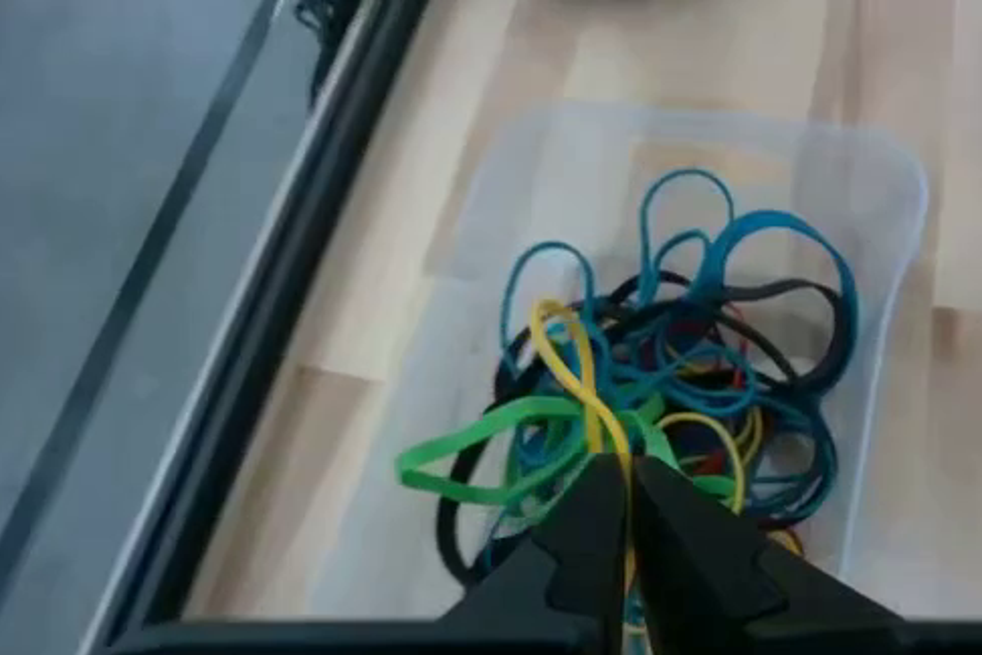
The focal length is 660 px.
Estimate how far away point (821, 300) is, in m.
0.260
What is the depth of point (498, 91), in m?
0.337
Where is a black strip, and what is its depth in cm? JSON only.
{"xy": [156, 579], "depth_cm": 26.3}
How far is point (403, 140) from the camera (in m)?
0.338
